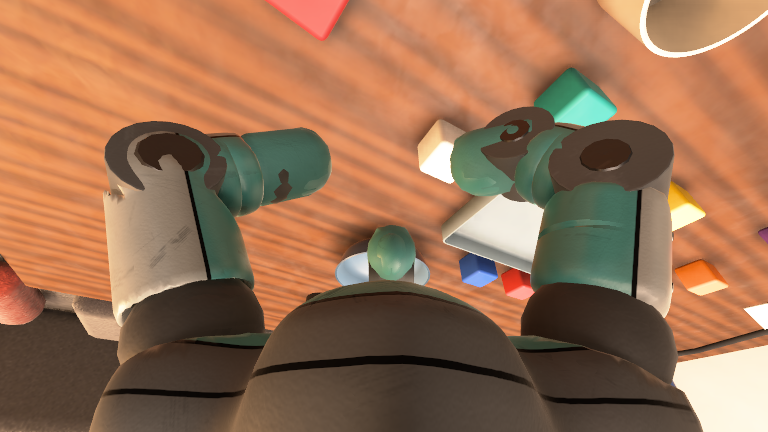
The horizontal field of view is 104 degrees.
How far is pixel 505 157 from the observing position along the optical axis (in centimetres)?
8.5

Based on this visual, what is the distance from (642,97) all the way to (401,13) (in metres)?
0.25

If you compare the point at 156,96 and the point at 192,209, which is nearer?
the point at 192,209

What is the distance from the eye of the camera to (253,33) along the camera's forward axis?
0.26 meters

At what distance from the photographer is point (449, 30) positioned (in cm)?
25.5

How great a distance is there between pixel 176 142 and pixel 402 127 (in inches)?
10.94

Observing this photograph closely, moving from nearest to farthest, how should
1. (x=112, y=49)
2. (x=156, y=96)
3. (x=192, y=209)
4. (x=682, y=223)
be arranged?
(x=192, y=209), (x=112, y=49), (x=156, y=96), (x=682, y=223)

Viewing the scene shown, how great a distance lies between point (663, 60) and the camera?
27.1cm

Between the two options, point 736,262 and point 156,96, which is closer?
point 156,96

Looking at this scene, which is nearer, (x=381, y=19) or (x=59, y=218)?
(x=381, y=19)

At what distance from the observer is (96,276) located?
60.2 centimetres

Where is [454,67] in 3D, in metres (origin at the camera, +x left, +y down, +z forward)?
(-0.064, -0.136, 0.278)

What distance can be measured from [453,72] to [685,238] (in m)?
0.48

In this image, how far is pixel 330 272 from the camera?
0.58 metres

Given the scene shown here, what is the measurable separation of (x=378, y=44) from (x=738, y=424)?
5.982ft

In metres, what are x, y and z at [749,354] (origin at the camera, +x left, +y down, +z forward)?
(-1.388, 0.526, 1.156)

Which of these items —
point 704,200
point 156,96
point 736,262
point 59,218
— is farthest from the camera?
point 736,262

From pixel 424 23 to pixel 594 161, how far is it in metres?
0.23

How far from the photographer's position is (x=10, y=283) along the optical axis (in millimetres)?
1342

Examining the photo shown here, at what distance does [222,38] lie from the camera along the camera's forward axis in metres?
0.26

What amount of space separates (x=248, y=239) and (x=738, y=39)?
602 mm

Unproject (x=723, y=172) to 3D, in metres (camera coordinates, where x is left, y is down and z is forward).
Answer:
(-0.413, -0.053, 0.370)

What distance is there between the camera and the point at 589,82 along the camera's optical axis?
0.872 ft
